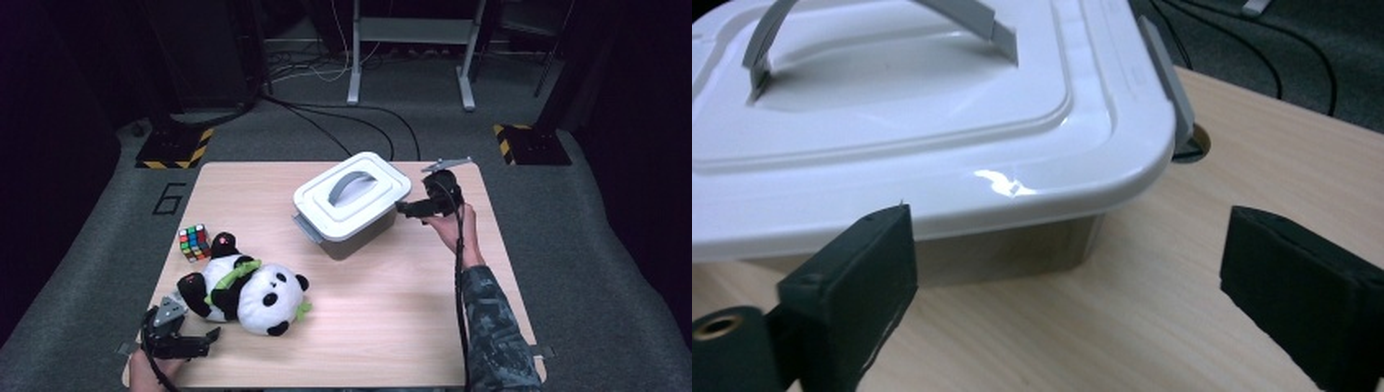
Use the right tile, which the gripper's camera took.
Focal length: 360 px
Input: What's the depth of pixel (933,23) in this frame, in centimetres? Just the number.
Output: 19.9
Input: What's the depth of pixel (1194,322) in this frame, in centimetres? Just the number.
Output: 21.8
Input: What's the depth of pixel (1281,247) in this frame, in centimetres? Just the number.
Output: 7.2
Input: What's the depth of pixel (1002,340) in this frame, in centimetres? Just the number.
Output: 22.2
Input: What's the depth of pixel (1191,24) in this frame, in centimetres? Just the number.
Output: 136.3
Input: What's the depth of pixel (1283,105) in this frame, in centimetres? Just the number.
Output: 30.3
